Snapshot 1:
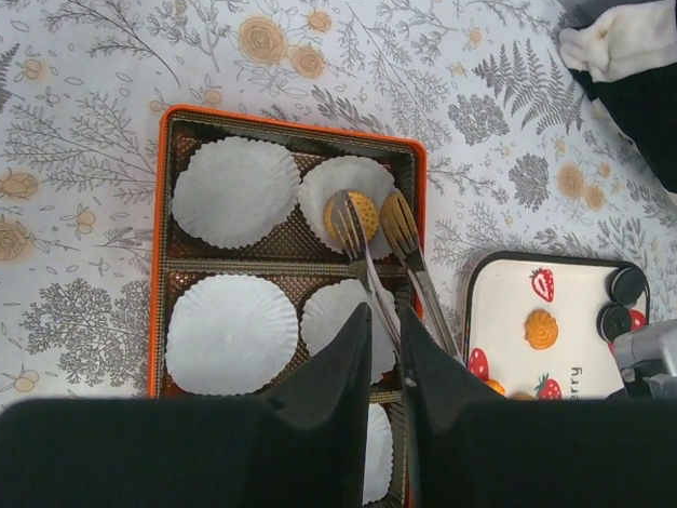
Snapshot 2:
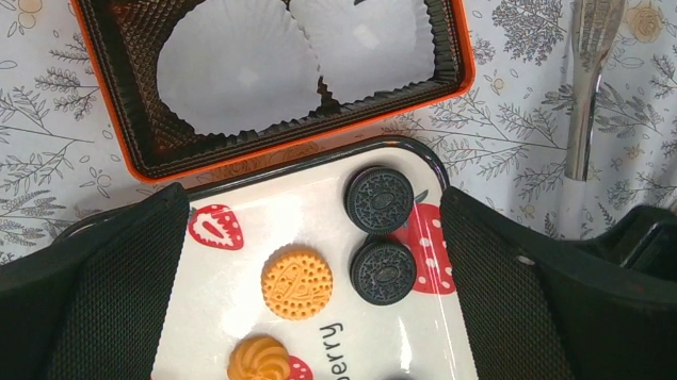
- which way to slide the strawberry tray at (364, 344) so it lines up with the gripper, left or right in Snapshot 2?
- Left
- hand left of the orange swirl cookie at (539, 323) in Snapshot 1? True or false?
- True
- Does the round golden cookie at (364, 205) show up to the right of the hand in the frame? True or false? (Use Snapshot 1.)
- False
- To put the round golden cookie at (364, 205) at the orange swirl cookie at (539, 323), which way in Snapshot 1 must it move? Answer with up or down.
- Down
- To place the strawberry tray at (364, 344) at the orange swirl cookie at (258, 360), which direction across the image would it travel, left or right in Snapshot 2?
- Left
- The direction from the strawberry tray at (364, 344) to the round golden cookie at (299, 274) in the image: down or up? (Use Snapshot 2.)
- Up
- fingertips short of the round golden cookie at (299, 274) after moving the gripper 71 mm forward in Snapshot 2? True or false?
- False
